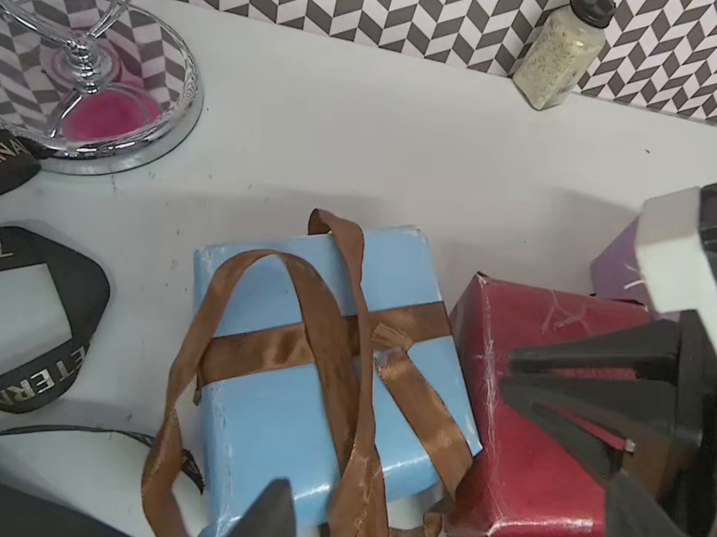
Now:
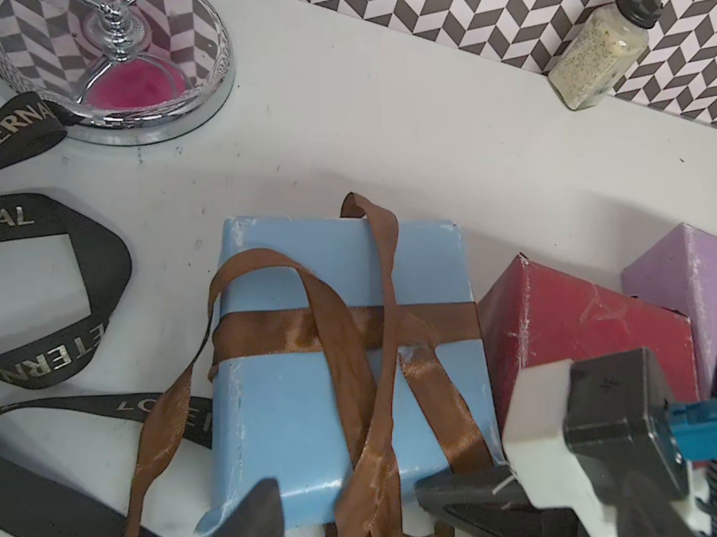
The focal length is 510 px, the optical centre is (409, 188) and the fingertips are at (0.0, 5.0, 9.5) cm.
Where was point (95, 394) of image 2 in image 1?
[80, 419]
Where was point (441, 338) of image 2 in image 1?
[413, 340]
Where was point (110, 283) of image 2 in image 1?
[89, 308]
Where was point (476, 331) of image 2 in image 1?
[447, 329]
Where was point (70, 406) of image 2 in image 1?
[56, 428]
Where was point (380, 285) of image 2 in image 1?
[351, 295]
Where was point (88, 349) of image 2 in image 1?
[70, 372]
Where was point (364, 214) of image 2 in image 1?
[330, 229]
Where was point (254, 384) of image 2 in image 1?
[237, 405]
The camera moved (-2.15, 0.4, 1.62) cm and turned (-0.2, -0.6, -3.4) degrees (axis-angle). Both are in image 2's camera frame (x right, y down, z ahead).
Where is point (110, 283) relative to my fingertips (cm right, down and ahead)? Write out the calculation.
In image 1: (89, 308)
Lens distortion: small
With the camera's turn undone = (89, 308) rotated by (0.2, 0.6, 3.4) degrees = (90, 286)
Disparity in x = 90 - 110 = -20 px
Pixels from centre = 90 - 409 = -319 px
Depth = (focal length * move right - pixels from centre * move ahead) / disparity = (510 * (-2.15) - (-319) * 1.62) / (-20) = (-1096.5 - (-516.78)) / (-20) = -579.72 / (-20) = 29.0 cm
Right of the camera ~ -17.1 cm
Down from the camera ~ 5.1 cm
From the fingertips = (right, down, depth) - fingertips = (-17.1, 5.1, 29.0) - (0.0, 5.0, 9.5) = (-17.1, 0.1, 19.5) cm
Between the fingers? no
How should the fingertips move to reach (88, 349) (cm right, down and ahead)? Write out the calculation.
In image 1: (70, 372)
Lens distortion: small
With the camera's turn undone = (70, 372) rotated by (0.2, 0.6, 3.4) degrees = (68, 349)
Disparity in x = 68 - 88 = -20 px
Pixels from centre = 68 - 409 = -341 px
Depth = (focal length * move right - pixels from centre * move ahead) / disparity = (510 * (-2.15) - (-341) * 1.62) / (-20) = (-1096.5 - (-552.42)) / (-20) = -544.08 / (-20) = 27.2 cm
Right of the camera ~ -17.3 cm
Down from the camera ~ 8.0 cm
From the fingertips = (right, down, depth) - fingertips = (-17.3, 8.0, 27.2) - (0.0, 5.0, 9.5) = (-17.3, 3.0, 17.7) cm
Between the fingers? no
